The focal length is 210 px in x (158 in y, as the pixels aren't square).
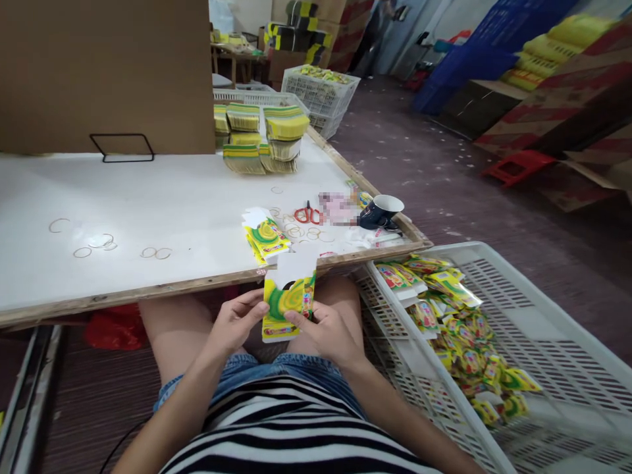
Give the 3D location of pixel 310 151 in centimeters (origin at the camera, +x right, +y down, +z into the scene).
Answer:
(-2.7, -42.0, 81.5)

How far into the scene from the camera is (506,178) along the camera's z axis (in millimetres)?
2517

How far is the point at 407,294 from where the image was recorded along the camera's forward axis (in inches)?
22.79

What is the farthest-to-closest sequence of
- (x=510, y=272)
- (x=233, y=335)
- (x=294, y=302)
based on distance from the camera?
(x=510, y=272)
(x=294, y=302)
(x=233, y=335)

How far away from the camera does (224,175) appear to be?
0.611 metres

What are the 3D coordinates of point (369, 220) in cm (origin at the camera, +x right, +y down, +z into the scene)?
(13.2, -5.8, 60.1)

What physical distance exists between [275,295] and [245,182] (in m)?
0.495

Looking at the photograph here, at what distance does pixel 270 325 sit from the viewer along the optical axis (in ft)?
0.929

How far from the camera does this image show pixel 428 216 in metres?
1.919

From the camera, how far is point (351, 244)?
56.7cm

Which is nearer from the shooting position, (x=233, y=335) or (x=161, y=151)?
(x=233, y=335)

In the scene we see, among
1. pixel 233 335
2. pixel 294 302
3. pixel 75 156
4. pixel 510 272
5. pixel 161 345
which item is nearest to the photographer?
pixel 233 335

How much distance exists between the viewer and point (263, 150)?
66.5cm

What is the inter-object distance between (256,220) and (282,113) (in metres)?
0.394

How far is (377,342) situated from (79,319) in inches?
44.86

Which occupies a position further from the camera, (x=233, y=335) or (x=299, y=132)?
(x=299, y=132)

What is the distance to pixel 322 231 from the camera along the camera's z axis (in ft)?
1.877

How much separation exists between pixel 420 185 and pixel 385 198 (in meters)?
1.801

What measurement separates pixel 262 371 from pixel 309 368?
0.292 feet

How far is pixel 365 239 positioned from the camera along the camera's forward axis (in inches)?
22.79

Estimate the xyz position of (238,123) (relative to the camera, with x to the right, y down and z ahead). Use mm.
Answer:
(-249, -486, 650)

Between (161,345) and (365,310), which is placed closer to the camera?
(161,345)

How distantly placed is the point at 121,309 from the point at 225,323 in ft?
2.627
